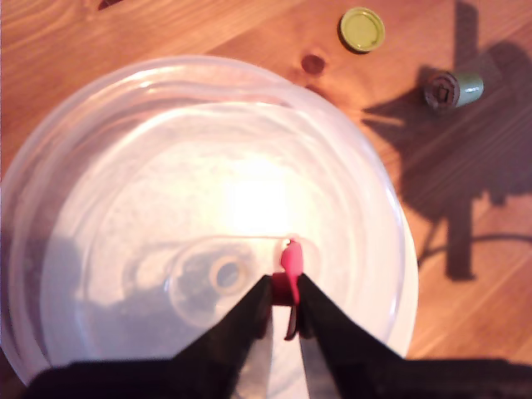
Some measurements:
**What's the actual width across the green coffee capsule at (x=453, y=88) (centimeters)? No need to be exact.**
About 2 cm.

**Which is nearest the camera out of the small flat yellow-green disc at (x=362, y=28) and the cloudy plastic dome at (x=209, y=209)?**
The cloudy plastic dome.

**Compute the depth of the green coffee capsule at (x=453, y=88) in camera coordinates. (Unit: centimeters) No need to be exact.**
About 24 cm.

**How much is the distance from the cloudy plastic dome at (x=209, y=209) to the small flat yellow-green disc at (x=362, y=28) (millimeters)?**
About 162 mm.

